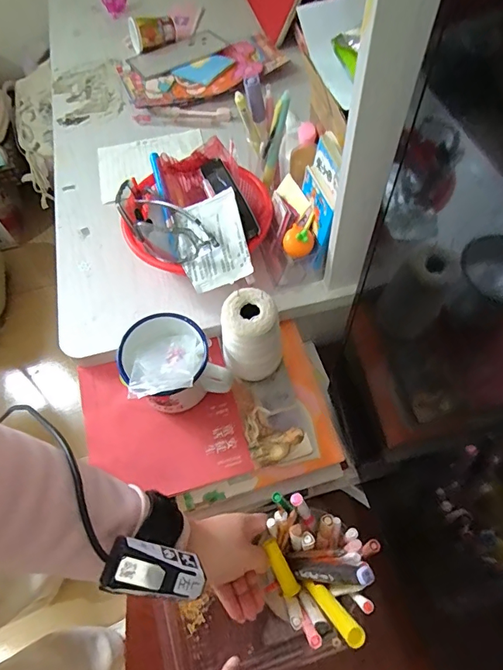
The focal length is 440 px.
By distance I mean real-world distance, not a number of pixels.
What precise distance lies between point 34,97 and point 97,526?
138.2cm

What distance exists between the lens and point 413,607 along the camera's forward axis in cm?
52.8

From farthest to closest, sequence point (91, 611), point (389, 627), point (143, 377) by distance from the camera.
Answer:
point (91, 611), point (389, 627), point (143, 377)

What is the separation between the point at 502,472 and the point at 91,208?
1.902 feet

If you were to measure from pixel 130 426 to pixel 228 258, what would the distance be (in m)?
0.209

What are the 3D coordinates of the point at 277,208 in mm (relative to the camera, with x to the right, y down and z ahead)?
(29, -144, 502)

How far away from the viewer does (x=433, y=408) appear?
47.8 cm

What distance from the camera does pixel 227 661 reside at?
48.1 cm

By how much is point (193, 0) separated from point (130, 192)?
0.585 meters

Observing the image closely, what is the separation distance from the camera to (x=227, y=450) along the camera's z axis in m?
0.463

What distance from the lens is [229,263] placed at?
0.457 meters

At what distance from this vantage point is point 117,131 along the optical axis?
0.671 metres

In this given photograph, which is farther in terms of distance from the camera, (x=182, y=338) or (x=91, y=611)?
(x=91, y=611)

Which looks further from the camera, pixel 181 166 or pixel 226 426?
pixel 181 166

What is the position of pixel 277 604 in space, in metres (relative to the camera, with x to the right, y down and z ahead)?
(0.025, 0.257, 0.422)

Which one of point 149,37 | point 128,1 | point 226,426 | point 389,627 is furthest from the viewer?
point 128,1

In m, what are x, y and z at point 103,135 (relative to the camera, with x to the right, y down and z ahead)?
(-0.224, -0.303, 0.672)

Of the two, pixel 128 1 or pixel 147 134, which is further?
pixel 128 1

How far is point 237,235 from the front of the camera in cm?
45.8

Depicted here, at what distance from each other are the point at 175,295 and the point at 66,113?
40.3 centimetres

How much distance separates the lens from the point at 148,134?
655mm

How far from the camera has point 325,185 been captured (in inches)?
17.72

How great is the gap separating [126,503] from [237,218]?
11.65 inches
